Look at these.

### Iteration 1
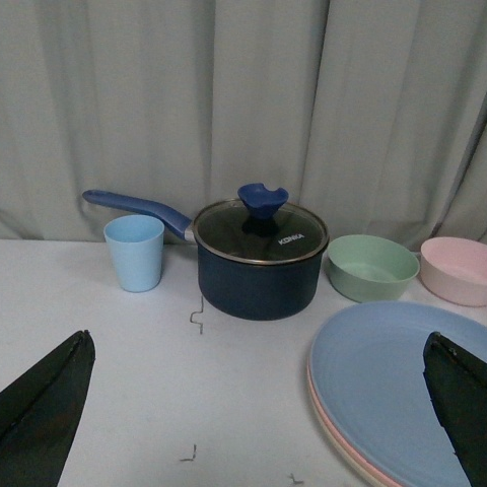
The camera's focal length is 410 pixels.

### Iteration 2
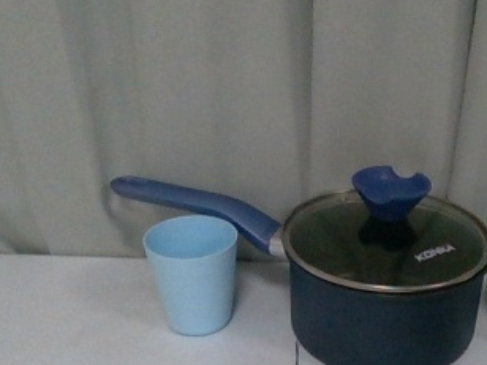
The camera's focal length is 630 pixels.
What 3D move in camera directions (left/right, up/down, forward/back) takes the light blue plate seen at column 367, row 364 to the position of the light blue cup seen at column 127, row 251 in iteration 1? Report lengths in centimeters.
Left 26.8 cm, then up 12.0 cm, then forward 7.2 cm.
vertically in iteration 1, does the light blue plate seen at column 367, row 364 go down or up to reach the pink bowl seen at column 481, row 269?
Up.
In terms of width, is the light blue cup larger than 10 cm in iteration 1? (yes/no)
No.
